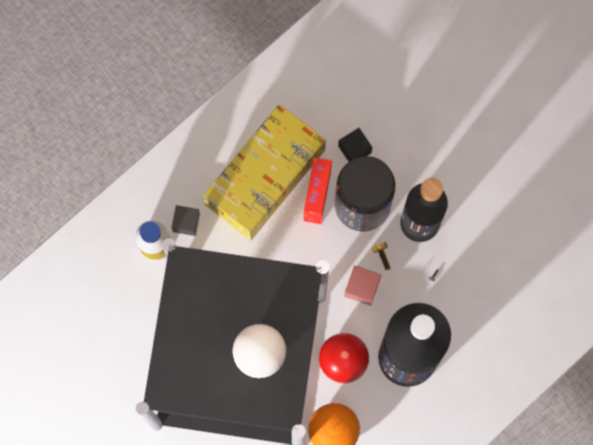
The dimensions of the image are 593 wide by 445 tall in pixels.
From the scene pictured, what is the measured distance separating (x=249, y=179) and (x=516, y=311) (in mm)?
444

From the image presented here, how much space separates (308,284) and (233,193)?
0.27 m

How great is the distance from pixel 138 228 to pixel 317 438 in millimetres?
399

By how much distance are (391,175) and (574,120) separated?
1.135 ft

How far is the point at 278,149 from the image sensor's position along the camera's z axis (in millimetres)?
2551

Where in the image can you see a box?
(264, 171)

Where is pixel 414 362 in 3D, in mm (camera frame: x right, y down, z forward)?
(158, 187, 2309)

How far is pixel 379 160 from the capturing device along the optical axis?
2.46 meters

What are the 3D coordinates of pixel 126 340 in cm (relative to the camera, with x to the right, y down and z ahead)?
(-25.2, 17.5, 255.9)

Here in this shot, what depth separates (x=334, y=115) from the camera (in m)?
2.63

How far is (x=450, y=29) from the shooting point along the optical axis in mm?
2660

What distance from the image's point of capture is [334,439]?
2.46m

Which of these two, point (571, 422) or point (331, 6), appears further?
point (571, 422)

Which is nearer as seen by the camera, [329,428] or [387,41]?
[329,428]

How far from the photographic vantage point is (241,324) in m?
2.32

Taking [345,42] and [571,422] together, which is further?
[571,422]

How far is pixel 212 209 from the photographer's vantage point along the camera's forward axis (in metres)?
2.58

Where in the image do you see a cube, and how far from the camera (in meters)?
[362, 286], 2.533 meters

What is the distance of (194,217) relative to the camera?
100.86 inches
